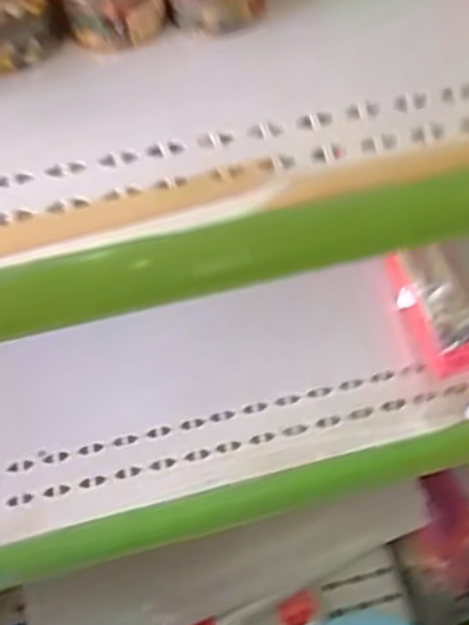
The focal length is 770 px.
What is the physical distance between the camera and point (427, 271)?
1.976ft

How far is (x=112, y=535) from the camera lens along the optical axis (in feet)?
1.876

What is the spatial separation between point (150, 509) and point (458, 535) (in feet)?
1.260

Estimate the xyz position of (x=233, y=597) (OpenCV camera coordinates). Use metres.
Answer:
(0.003, 0.265, 0.801)

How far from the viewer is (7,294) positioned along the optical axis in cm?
34.2

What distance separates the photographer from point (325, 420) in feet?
1.928

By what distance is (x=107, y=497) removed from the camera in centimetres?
57.7

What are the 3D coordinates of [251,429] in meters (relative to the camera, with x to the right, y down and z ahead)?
(0.014, 0.082, 0.593)

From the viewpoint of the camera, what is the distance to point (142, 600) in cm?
78.3

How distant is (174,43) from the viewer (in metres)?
0.421

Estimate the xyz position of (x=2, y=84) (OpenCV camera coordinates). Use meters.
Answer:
(-0.127, -0.126, 0.415)

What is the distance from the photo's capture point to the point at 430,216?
0.346 m

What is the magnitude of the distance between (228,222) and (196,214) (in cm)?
1.5

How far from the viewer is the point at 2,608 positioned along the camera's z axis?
31.20 inches
